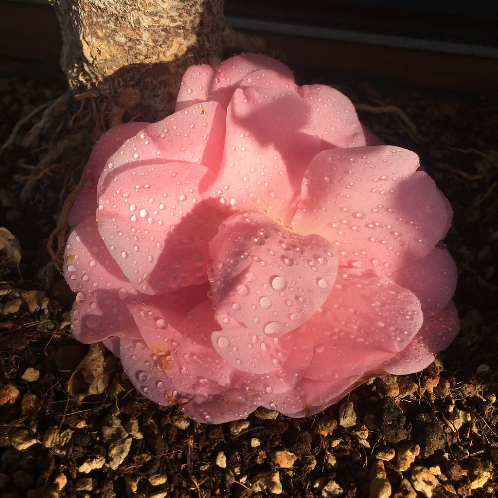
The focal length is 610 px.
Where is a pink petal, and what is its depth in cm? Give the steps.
Location: (372, 206)
Endpoints: (304, 181), (444, 232)
Size in the image = √((444 − 304)² + (232 − 181)²) = 149 px
Real size ≈ 3.3 cm
Distance from the camera = focal length × real size / size in the image = 610 × 3.3 / 149 = 13.5 cm
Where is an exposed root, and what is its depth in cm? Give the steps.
Location: (62, 226)
Endpoints: (54, 265), (83, 172)
Size in the image = √((83 − 54)² + (265 − 172)²) = 97 px
Real size ≈ 2.4 cm
Distance from the camera = focal length × real size / size in the image = 610 × 2.4 / 97 = 15.1 cm
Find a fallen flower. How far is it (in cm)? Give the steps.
Location: (258, 248)
Endpoints: (70, 218), (455, 281)
Size in the image = √((455 − 70)² + (281 − 218)²) = 390 px
Real size ≈ 8.4 cm
Distance from the camera = focal length × real size / size in the image = 610 × 8.4 / 390 = 13.1 cm
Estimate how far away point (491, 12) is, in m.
0.191
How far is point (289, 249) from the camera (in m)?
0.123
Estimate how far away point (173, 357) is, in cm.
12.7
